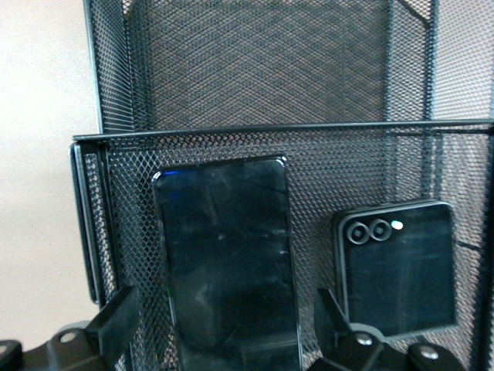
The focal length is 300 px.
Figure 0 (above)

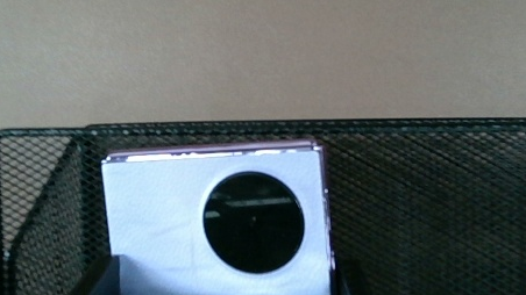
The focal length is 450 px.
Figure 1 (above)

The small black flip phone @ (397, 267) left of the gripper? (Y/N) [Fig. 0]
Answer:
N
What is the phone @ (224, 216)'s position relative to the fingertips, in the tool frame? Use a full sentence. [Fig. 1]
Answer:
Relative to the jaws and in their own frame, the phone @ (224, 216) is 0.1 cm to the left, 2.8 cm up and 1.4 cm back.
